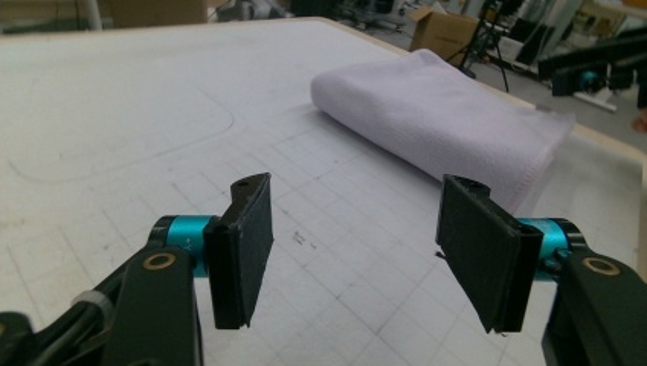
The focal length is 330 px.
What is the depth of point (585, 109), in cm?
251.2
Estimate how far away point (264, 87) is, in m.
0.332
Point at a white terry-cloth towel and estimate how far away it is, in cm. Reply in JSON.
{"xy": [408, 101], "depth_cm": 26.9}
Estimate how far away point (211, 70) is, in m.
0.340
